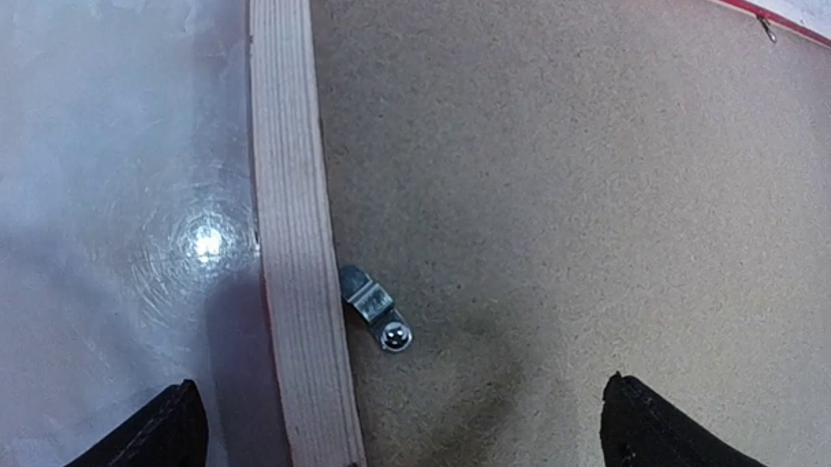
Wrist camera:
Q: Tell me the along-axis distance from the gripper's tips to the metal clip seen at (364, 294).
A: 0.9 inches.
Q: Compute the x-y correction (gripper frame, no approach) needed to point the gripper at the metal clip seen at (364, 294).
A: Left by 0.3 inches, up by 0.6 inches.
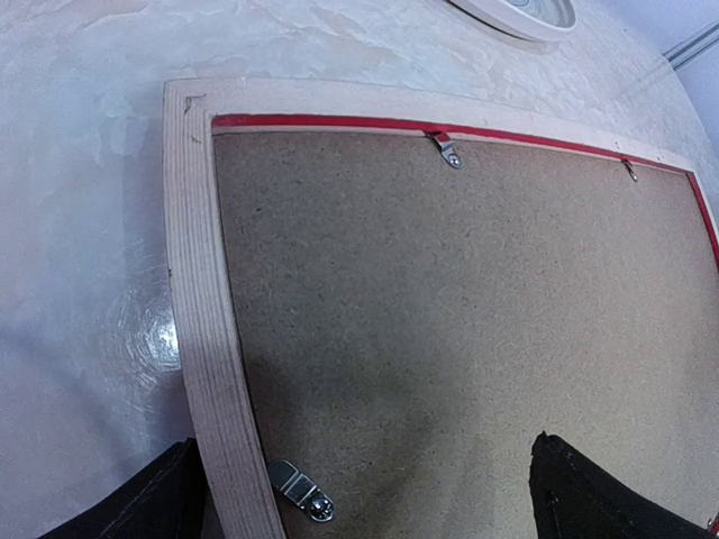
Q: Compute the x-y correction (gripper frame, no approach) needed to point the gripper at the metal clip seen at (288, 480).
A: Left by 0.8 inches, down by 0.2 inches.
